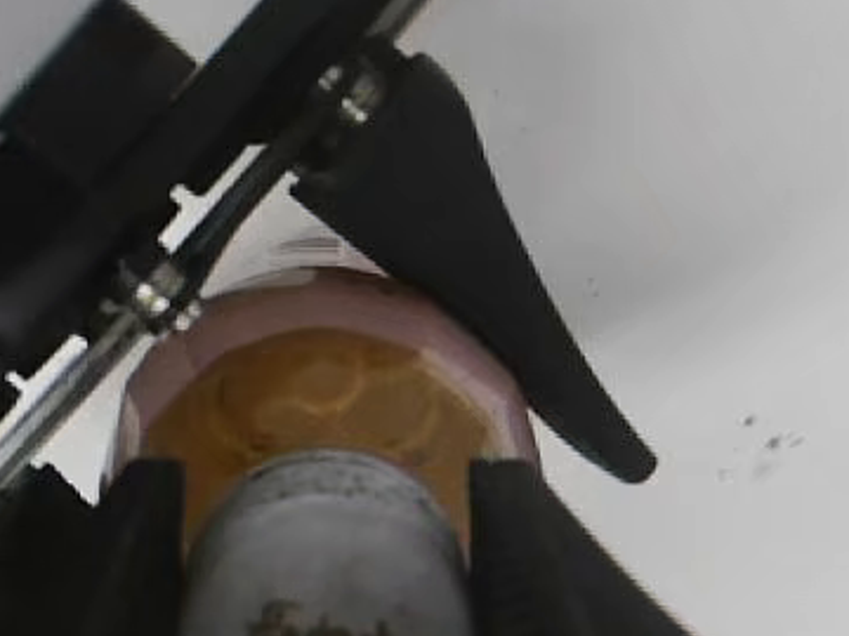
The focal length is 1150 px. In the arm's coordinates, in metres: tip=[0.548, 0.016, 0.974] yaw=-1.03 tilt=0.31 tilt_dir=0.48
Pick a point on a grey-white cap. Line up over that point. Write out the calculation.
Grey-white cap: pixel (321, 623)
Where the gripper would land: (331, 552)
Error right in the picture ≈ -0.002 m
Error up in the picture ≈ -0.001 m
Picture right, in the arm's axes = (cos(yaw), sin(yaw)) = (cos(-1.03), sin(-1.03)) = (0.515, -0.857)
Picture up, in the arm's axes = (-sin(yaw), cos(yaw)) = (0.857, 0.515)
Move = error right × picture right + error up × picture up = -0.002 × (0.515, -0.857) + (-0.001) × (0.857, 0.515) = (-0.002, 0.001) m
New position = tip + move = (0.548, 0.016) + (-0.002, 0.001) = (0.546, 0.017) m
Length of the move = √((-0.002)² + 0.001²) = 0.002 m
Already lined up (within 0.02 m)? 0.002 < 0.02, so yes
